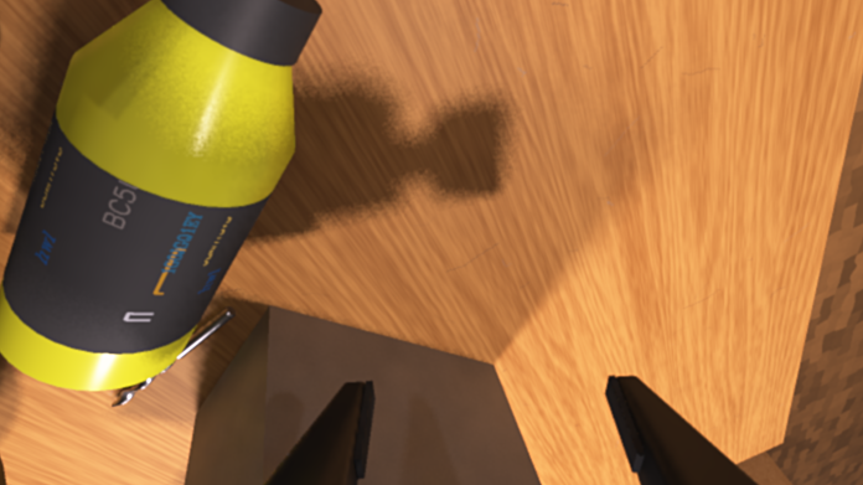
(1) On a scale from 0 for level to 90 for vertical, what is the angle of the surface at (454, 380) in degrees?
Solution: ~90 degrees.
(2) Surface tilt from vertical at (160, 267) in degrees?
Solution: ~75 degrees.
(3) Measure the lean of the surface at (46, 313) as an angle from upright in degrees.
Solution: ~63 degrees.
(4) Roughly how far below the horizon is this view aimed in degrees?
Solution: ~48 degrees.
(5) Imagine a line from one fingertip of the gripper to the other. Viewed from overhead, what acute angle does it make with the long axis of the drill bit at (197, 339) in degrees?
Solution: ~35 degrees.
